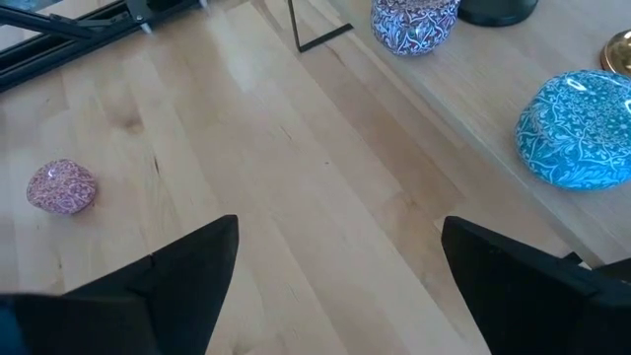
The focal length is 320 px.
* **fingers to the purple squat holder at pixel (412, 23) forward along the tool axis:** 143mm.
* **L/R of the round light blue patterned holder at pixel (573, 131) w.r.t. gripper:** Right.
* **axial distance tip to the round light blue patterned holder at pixel (573, 131):** 60mm.
* **wrist frame vert delta from the tool axis to the purple squat holder at pixel (412, 23):** 77mm up.
* **sideways move to the purple squat holder at pixel (412, 23):** 56mm right.
